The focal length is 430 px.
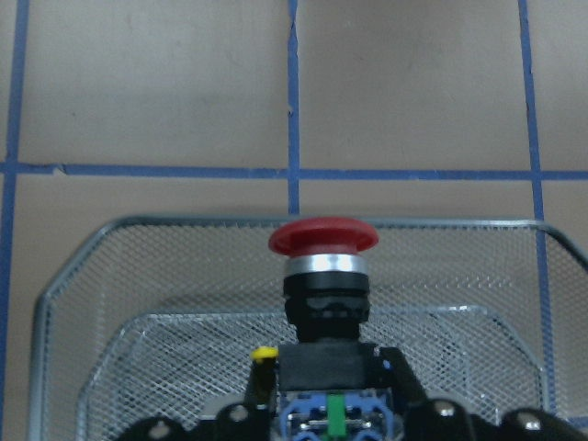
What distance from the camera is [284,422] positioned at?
13.3 cm

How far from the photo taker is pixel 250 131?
1.257 ft

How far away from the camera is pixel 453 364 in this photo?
1.247 feet

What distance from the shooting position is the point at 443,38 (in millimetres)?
418

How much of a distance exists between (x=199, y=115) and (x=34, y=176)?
0.481ft

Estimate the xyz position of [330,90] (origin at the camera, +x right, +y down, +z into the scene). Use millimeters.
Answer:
(32, -121, 397)

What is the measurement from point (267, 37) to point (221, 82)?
6.2 cm

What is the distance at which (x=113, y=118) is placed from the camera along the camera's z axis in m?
0.369

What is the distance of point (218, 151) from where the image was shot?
1.238 feet

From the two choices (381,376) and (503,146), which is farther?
(503,146)

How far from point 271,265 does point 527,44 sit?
34.0 cm

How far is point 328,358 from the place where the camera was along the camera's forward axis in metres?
0.142

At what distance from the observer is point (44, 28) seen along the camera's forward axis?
37.1 cm

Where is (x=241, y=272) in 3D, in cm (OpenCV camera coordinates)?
(-4.7, 4.5, 36.8)

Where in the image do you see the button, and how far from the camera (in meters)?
(324, 275), 0.154 meters

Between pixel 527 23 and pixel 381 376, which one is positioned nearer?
pixel 381 376

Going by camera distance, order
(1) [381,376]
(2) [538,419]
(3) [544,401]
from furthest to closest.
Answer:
1. (3) [544,401]
2. (1) [381,376]
3. (2) [538,419]

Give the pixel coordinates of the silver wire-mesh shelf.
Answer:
[139, 275]

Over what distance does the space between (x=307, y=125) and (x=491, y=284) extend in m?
0.225
